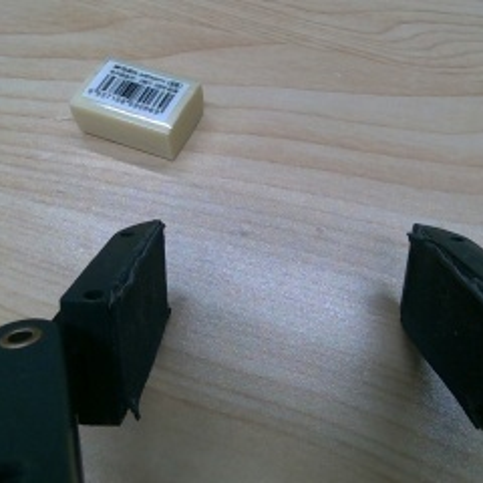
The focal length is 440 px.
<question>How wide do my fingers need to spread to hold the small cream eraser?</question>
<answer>Approx. 2.2 centimeters.</answer>
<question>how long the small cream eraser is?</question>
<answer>Approx. 3.4 centimeters.</answer>
